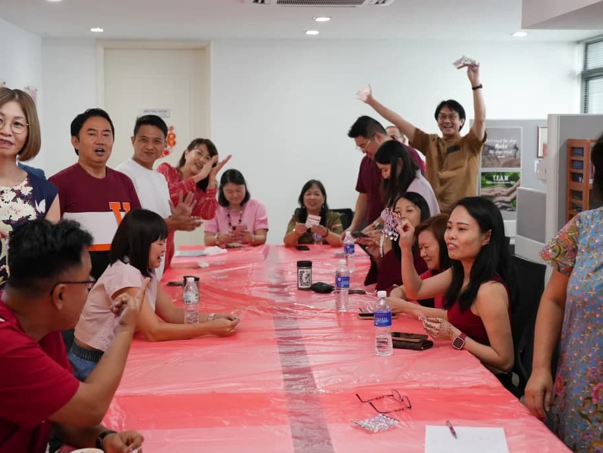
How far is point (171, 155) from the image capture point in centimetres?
741

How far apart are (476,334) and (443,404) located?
2.34ft

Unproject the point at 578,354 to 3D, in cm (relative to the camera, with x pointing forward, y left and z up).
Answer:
(189, -75, -34)

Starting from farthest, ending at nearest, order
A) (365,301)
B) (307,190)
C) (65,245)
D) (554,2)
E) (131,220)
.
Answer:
(307,190) > (554,2) > (365,301) > (131,220) > (65,245)

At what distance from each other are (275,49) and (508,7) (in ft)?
8.60

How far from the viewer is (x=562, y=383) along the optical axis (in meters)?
1.97

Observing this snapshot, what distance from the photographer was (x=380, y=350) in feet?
7.83

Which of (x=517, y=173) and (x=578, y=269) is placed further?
(x=517, y=173)

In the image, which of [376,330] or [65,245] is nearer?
[65,245]

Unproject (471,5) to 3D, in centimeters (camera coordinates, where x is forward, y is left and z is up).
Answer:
(540, -131, 170)

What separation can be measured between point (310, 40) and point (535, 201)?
3024 millimetres

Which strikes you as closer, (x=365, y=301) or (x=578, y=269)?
(x=578, y=269)

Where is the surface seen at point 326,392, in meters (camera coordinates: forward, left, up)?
(2.05, -0.07, -0.49)

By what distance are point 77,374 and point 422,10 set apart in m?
4.30

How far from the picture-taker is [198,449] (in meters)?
1.66

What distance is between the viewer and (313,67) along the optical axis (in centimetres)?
734

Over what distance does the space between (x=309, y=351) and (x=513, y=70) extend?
5865 mm

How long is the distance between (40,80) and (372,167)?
385cm

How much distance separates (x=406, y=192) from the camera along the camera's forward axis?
12.4ft

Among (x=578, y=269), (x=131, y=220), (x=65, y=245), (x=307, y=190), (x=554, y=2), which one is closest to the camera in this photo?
(x=65, y=245)

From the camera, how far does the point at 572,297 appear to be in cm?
187

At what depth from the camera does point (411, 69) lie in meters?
7.41

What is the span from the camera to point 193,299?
296 cm
